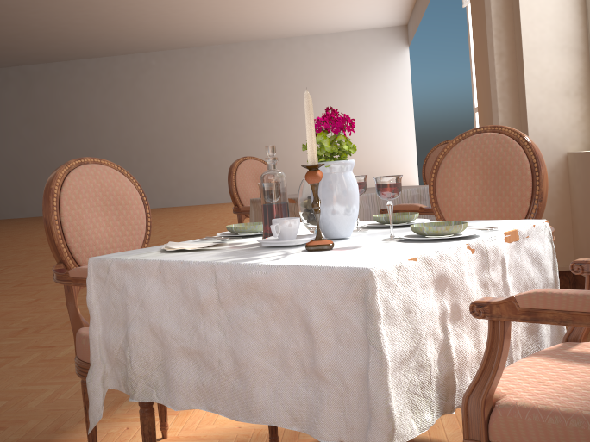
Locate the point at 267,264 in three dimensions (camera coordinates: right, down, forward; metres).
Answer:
(-0.05, 0.08, 1.40)

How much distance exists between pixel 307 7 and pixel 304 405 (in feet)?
48.5

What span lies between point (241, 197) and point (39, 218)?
15149 millimetres

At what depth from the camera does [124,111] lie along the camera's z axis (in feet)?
63.6

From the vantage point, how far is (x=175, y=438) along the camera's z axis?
2.49 m

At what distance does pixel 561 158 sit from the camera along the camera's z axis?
4.40 metres

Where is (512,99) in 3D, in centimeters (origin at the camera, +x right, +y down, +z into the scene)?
(127, -72, 457)

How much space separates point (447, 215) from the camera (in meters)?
2.56

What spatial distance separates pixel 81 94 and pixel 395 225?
1875 centimetres

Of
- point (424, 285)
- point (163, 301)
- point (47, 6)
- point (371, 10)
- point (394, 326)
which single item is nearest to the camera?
point (394, 326)

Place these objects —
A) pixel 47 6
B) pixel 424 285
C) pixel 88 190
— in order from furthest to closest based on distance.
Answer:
pixel 47 6 → pixel 88 190 → pixel 424 285

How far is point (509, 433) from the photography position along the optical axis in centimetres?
132

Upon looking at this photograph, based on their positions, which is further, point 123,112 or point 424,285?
point 123,112

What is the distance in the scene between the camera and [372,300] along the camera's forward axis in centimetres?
127

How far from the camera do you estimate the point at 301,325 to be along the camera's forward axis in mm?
1371

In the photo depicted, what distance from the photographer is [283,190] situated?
5.78 feet

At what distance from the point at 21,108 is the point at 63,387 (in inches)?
706

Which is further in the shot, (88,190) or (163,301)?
(88,190)

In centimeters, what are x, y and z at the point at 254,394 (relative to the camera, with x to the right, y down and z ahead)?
(-8, 32, 145)

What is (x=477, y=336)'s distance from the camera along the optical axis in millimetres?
1546

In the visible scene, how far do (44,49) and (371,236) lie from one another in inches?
680

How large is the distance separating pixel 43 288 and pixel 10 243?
5546 millimetres

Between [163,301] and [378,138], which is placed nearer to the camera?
[163,301]
